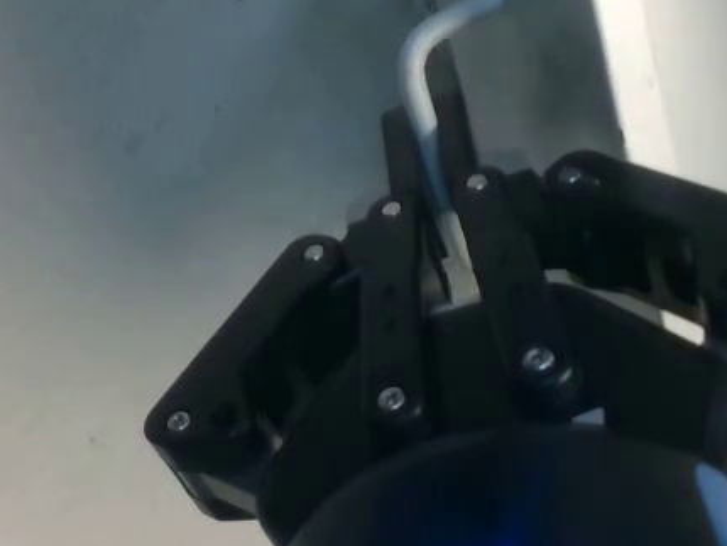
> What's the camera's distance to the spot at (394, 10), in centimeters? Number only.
52.9
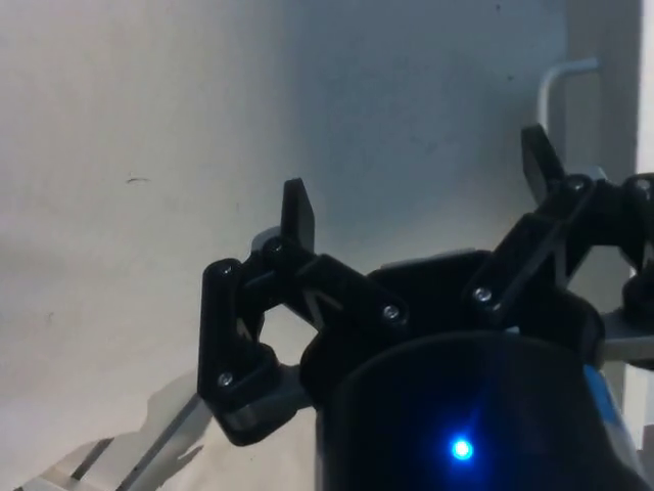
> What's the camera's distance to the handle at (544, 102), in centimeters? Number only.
54.5
